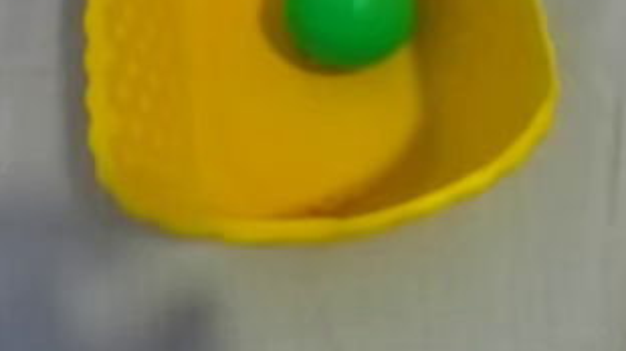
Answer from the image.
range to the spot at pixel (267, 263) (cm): 41.8
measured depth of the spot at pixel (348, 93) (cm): 42.2
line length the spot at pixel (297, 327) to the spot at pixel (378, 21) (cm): 16.4
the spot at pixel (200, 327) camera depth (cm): 41.0
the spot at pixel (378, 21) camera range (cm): 38.1
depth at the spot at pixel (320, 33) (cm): 38.4
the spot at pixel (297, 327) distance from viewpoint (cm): 40.9
